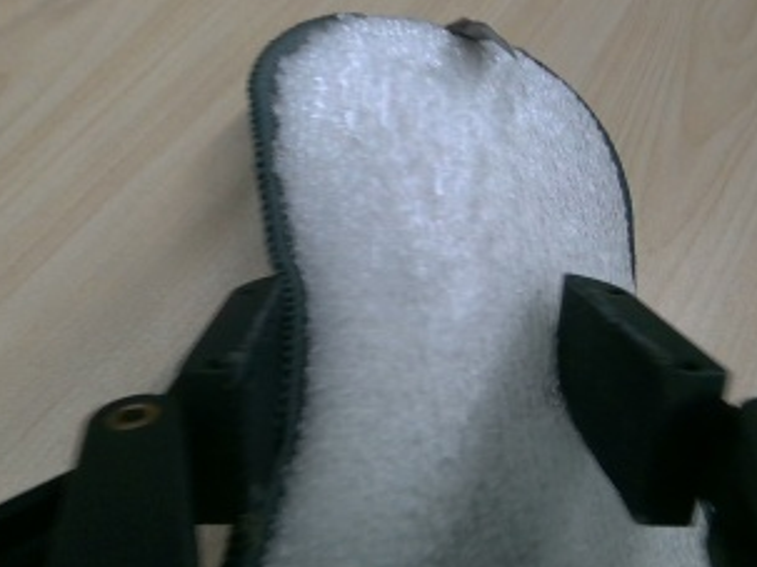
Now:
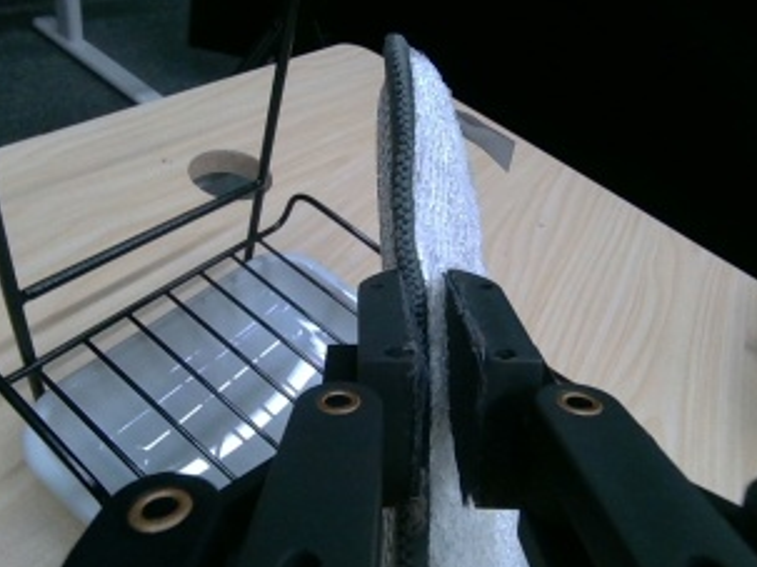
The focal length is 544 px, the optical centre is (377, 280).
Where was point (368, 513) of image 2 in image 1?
on the gripper
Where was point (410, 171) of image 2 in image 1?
moved
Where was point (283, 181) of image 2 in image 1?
out of view
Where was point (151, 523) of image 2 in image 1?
on the gripper
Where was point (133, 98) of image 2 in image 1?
out of view
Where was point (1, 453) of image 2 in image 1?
out of view
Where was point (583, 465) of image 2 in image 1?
on the gripper
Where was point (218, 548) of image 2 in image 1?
on the gripper
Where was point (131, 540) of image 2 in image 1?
on the gripper
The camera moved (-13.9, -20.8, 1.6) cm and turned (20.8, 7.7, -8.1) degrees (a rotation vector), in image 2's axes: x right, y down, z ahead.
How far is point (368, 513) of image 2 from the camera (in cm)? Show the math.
Same point in image 1: it moves with the camera, so can't triangulate
Depth by eye ≈ 5.3 cm
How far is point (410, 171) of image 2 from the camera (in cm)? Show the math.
Same point in image 1: it moved, so can't triangulate
Depth by eye ≈ 12.7 cm
